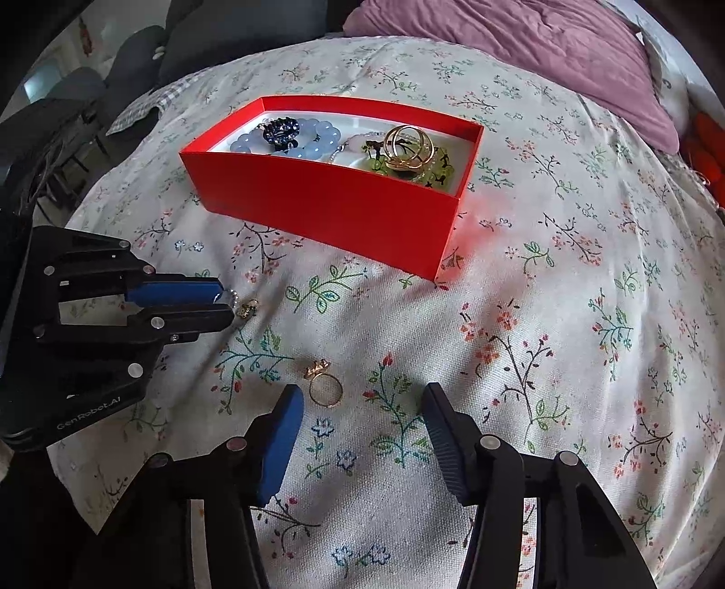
Comparing how far the surface at (176, 162) and the surface at (553, 255) are from the camera, the farther is the surface at (176, 162).
Comparing how far the surface at (223, 415) and the surface at (271, 235) are from the camera, the farther is the surface at (271, 235).
Comparing how far the surface at (464, 233) and the surface at (194, 361) are from the camera, the farther is the surface at (464, 233).
The surface at (477, 274) is at a depth of 141 millimeters.
A straight line from the surface at (477, 274) to the surface at (176, 162) would be 317 millimeters long.
